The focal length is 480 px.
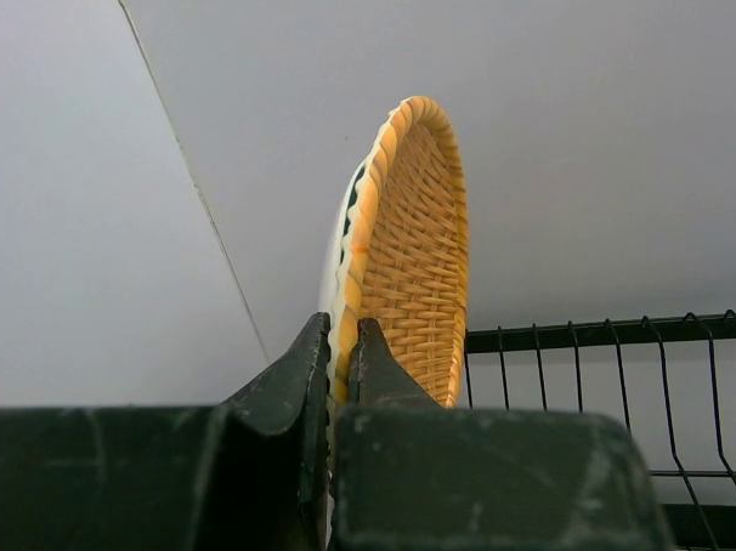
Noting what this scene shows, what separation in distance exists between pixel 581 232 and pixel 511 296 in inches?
2.41

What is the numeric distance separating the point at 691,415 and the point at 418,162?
0.983ft

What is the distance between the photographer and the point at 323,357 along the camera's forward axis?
10.8 cm

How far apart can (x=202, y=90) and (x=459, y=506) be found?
0.305 m

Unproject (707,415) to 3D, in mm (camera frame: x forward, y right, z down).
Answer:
(339, 243, 100)

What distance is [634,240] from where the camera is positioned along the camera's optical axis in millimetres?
293

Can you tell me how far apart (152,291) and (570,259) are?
0.843 feet

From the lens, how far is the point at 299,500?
0.069 meters

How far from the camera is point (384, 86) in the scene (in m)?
0.273

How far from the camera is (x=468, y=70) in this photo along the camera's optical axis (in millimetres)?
263

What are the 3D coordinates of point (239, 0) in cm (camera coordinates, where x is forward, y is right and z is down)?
(26.1, -7.1, -15.2)

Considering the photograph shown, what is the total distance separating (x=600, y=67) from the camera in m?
0.252

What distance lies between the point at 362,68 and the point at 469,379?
0.226 metres

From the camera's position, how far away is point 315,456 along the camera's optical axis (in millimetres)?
85

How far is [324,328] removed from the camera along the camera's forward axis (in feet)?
0.415

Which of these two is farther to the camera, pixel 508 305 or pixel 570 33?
pixel 508 305

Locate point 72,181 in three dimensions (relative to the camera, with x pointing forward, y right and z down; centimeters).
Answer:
(23.0, -14.4, -4.6)

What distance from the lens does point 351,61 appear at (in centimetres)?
26.9

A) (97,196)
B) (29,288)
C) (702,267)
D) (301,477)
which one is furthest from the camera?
(702,267)

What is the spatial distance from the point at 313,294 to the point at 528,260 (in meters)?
0.149

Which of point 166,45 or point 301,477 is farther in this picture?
point 166,45

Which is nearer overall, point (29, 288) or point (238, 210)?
point (29, 288)

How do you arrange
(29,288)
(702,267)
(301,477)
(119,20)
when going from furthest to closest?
(702,267), (119,20), (29,288), (301,477)
